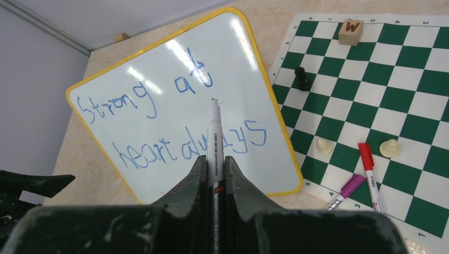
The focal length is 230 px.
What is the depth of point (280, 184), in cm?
35.2
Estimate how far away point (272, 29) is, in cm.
49.8
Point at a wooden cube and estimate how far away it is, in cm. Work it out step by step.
Position in the image: (350, 34)
Opposite edges: (339, 31), (361, 33)
Apparent size = √((361 - 339)² + (33 - 31)²) = 22 px
Actual size ≈ 3.6 cm
Distance from the camera = focal length · actual size / apparent size = 230 · 3.6 / 22 = 37.6 cm
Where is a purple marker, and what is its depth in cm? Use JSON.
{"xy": [357, 179], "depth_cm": 33.0}
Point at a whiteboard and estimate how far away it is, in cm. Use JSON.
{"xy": [141, 104], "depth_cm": 36.0}
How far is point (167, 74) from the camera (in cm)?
32.2
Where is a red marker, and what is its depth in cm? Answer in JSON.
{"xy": [364, 146], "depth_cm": 33.7}
